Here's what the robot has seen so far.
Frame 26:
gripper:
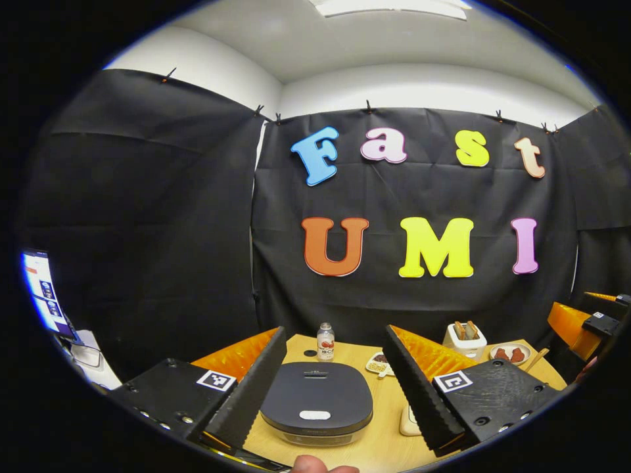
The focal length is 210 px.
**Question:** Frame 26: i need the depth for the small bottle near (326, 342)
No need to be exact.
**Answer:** 61 centimetres.

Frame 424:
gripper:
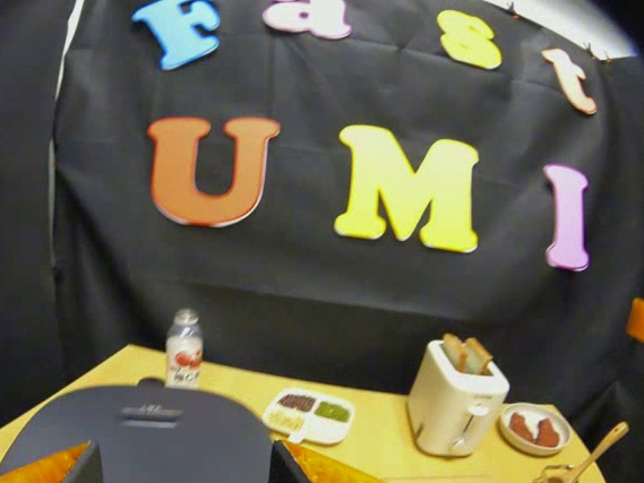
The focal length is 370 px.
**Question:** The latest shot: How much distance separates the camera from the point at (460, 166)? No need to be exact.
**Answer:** 83 centimetres.

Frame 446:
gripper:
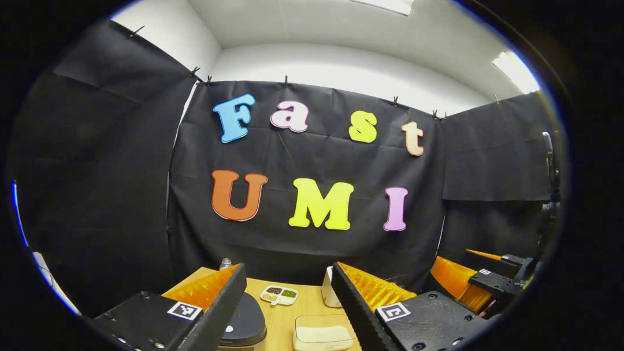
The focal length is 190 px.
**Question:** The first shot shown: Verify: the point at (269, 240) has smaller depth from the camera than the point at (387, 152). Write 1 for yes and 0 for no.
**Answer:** 0

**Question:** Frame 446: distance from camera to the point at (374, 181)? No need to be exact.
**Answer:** 104 centimetres.

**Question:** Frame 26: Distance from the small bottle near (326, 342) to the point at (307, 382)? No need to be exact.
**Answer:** 26 centimetres.

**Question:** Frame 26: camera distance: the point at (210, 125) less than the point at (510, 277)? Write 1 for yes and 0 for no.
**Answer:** 0

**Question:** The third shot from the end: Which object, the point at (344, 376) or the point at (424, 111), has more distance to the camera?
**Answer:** The point at (424, 111).

